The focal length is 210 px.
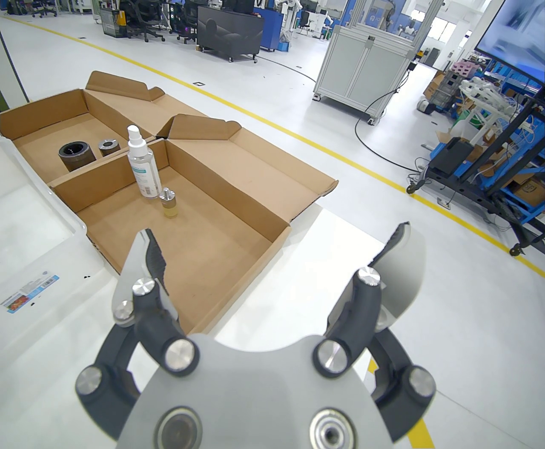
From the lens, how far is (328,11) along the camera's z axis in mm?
6464

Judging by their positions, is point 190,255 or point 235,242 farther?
point 235,242

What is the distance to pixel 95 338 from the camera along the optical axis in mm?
253

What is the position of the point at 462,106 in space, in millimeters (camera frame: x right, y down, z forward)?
(3567, -2008, 3395)

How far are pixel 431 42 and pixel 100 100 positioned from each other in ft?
28.25

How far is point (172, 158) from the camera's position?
446 mm

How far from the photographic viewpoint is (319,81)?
2.69m

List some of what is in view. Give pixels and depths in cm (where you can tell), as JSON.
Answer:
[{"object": "small brass fitting", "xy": [169, 205], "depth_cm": 36.6}, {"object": "upright clear plastic spray bottle", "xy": [142, 165]}, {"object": "brown cardboard box", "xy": [238, 237], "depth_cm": 38.7}]

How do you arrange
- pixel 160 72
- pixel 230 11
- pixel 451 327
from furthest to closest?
pixel 230 11, pixel 160 72, pixel 451 327

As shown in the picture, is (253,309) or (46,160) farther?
(46,160)

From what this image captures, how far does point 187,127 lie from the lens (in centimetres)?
45.8

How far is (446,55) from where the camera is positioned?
520.8cm

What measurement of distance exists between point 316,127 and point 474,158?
1.52m

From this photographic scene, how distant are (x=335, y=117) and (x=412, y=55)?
3.350 ft

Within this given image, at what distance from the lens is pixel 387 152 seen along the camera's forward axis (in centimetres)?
217.1

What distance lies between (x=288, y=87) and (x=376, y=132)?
4.854 ft

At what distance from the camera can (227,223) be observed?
0.40 m

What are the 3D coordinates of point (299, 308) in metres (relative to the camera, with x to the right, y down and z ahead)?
(0.051, 0.152, 0.332)
